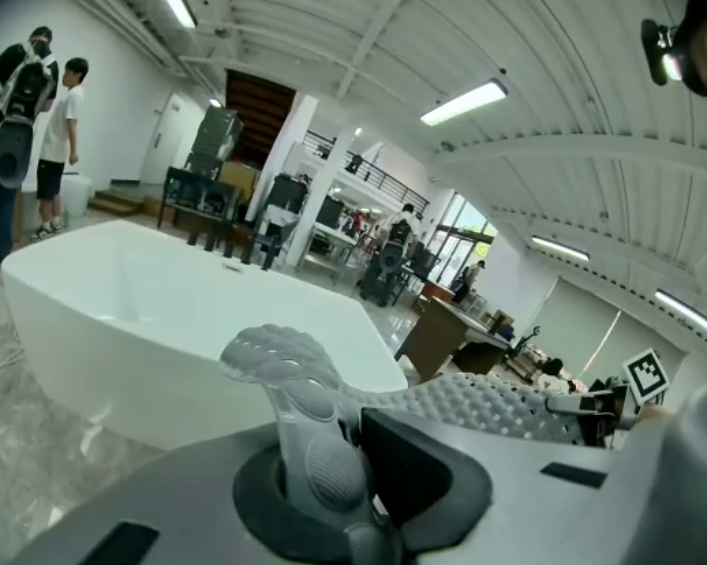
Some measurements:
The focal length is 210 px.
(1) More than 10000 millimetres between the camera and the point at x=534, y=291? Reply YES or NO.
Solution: NO.
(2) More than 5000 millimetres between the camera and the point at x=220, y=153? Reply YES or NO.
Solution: NO.
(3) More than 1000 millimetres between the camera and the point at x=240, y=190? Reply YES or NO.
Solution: YES.
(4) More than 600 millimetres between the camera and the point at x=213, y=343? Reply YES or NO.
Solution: NO.
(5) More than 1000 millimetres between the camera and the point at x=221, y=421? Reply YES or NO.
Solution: NO.
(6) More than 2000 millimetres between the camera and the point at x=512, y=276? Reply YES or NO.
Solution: YES.
